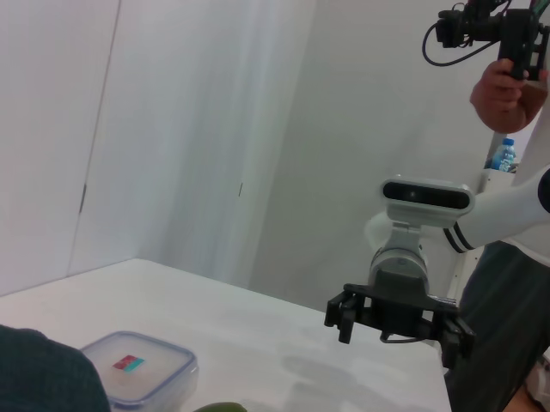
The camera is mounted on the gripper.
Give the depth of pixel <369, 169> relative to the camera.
1.812 m
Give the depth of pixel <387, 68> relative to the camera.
1.771 m
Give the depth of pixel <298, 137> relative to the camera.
1.826 m
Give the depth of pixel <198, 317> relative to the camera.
0.777 m
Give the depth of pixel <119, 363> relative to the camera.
0.440 m
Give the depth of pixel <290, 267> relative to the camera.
1.865 m
